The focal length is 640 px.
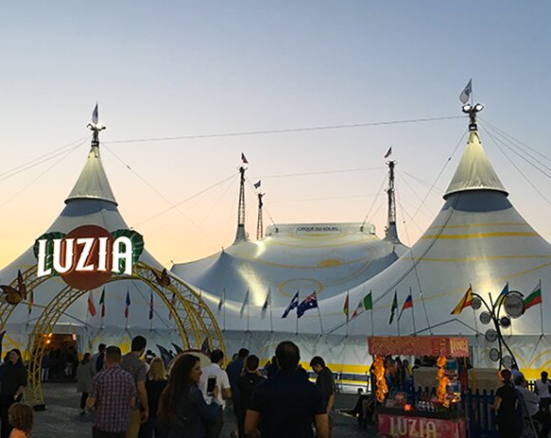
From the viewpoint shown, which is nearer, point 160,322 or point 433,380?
point 433,380

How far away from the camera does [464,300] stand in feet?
68.5

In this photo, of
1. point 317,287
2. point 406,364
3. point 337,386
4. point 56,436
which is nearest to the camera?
point 56,436

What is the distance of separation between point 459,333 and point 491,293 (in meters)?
2.26

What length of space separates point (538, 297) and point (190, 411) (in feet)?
54.7

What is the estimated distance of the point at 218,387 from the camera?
25.4 ft

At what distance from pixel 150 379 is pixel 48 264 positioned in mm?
8948

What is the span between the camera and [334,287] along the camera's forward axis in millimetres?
34196

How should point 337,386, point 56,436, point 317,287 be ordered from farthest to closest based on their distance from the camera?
point 317,287, point 337,386, point 56,436

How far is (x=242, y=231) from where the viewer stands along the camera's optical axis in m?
42.7

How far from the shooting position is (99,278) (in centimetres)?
1521

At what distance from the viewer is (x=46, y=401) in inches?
710

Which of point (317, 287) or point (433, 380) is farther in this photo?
point (317, 287)

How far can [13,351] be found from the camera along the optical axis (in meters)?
11.4

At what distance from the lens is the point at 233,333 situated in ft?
84.3

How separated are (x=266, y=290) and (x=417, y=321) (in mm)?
13037

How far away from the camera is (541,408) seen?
1441 cm

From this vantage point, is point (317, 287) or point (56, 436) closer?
point (56, 436)

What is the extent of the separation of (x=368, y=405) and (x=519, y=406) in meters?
4.29

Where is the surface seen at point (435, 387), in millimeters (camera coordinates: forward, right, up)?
(12168, 3029, -3195)

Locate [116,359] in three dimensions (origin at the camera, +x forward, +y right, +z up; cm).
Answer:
(667, -167, -149)

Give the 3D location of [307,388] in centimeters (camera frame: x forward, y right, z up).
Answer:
(454, 23, -120)

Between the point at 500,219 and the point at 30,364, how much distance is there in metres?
18.0
